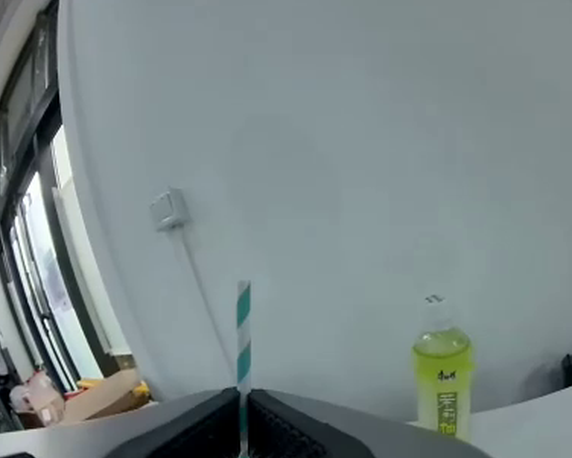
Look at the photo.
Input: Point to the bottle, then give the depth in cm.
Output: (x=443, y=382), 16.9 centimetres
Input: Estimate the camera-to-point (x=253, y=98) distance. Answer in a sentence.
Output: The estimated depth of point (x=253, y=98) from the camera is 44.9 centimetres.
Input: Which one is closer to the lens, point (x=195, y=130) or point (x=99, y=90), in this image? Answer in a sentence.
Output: The nearer to the camera, of point (x=195, y=130) and point (x=99, y=90), is point (x=195, y=130).
